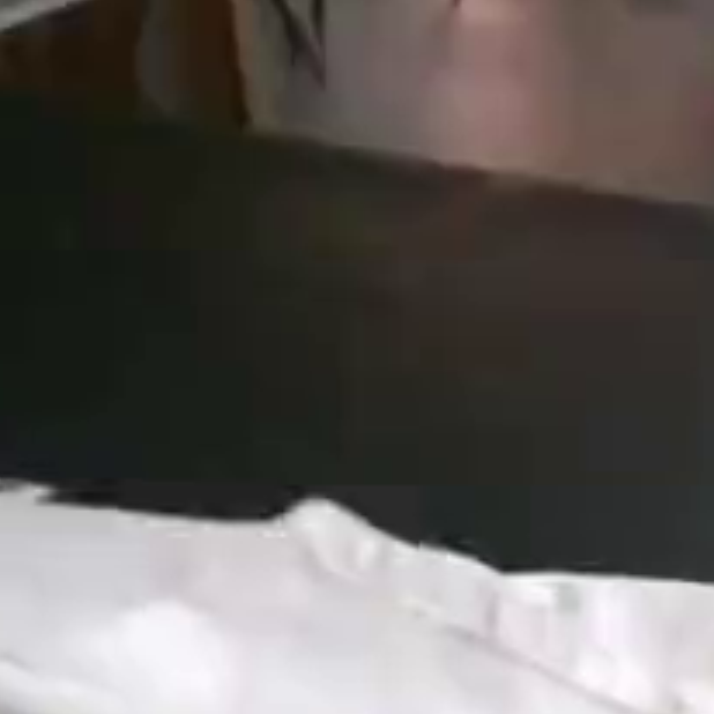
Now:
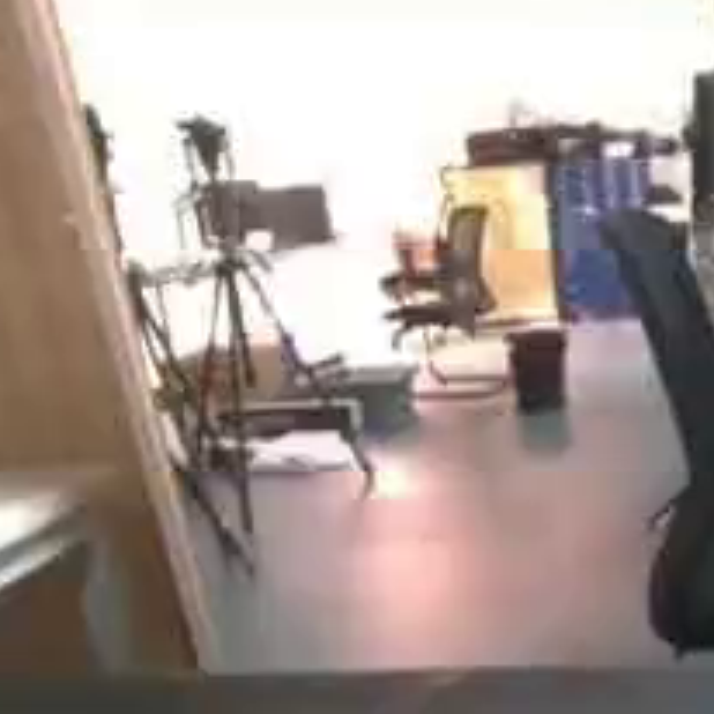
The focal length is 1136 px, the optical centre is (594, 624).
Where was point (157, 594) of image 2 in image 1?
[215, 59]
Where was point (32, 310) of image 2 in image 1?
out of view
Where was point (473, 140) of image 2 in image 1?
out of view
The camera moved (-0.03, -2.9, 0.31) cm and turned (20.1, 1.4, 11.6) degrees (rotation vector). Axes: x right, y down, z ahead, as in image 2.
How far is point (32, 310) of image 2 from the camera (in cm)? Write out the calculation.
In image 1: out of view, so can't triangulate
Depth ≈ 139.8 cm
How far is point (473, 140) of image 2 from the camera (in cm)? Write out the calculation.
In image 1: out of view, so can't triangulate
Depth ≈ 578.9 cm
